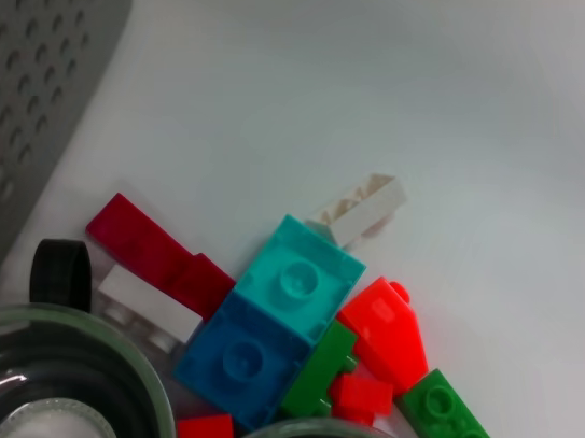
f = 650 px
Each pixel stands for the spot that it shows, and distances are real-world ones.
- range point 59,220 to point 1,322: 6.2 cm.
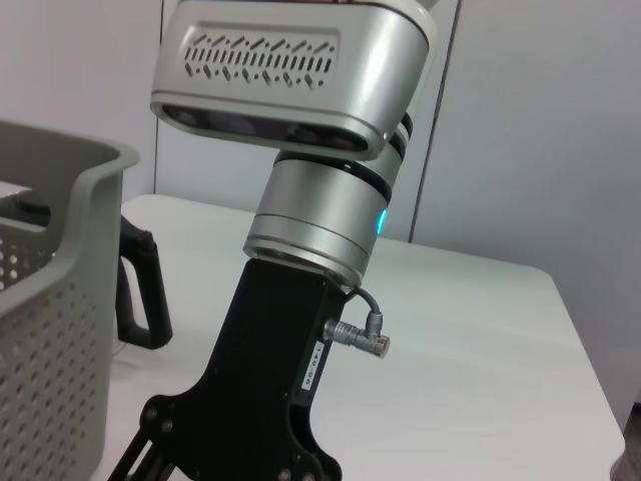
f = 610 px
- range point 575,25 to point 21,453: 74.8 cm.
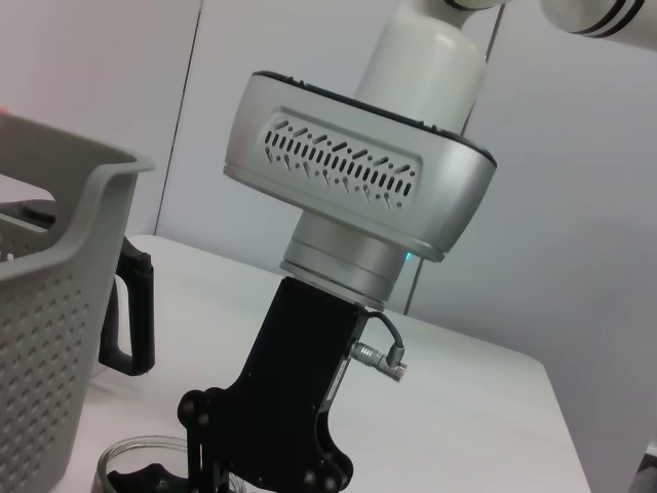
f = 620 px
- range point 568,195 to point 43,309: 70.0 cm.
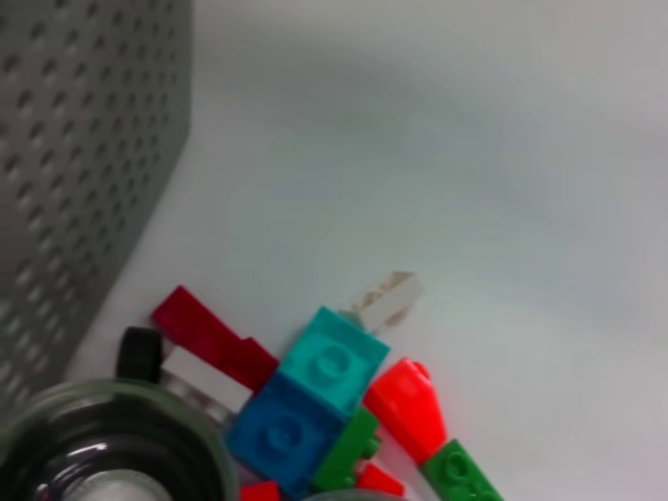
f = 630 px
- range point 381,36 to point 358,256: 13.4 cm.
